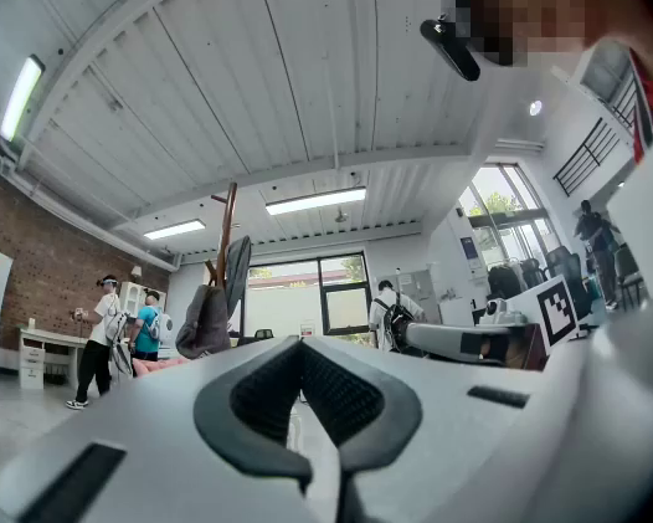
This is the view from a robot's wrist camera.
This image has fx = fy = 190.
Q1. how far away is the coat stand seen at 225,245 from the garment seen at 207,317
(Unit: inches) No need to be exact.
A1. 10 inches

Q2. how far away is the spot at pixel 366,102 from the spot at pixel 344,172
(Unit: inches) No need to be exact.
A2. 31 inches

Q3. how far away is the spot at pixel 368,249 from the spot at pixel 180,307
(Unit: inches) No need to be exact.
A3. 176 inches

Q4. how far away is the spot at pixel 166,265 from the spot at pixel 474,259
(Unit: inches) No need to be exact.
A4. 269 inches

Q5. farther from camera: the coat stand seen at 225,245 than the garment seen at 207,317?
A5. Yep

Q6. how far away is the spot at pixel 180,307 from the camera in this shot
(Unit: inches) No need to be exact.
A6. 143 inches

